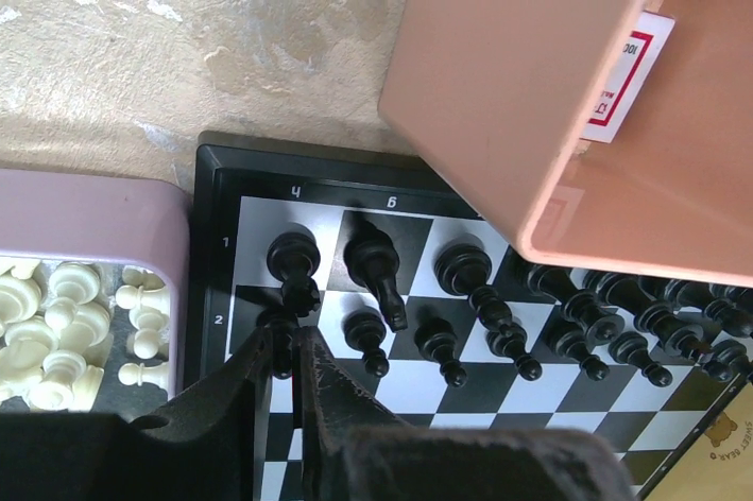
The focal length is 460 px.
end effector tip to the board at pixel <274, 188> distance ... 4.7cm
measured fingertip distance to the black pawn at pixel <364, 328> ... 3.2cm
